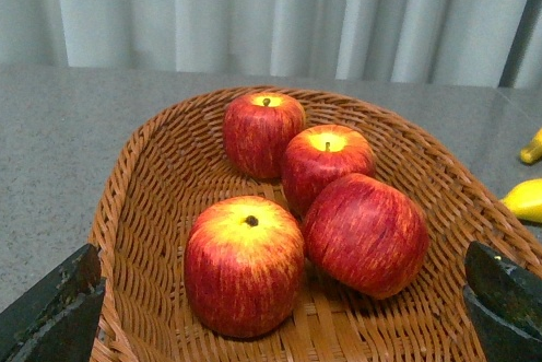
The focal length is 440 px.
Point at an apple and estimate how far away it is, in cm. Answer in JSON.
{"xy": [244, 249], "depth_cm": 22.0}
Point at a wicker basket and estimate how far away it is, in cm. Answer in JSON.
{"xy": [351, 352], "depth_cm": 23.5}
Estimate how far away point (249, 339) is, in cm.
24.0
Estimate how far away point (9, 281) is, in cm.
28.5
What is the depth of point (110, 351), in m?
0.171
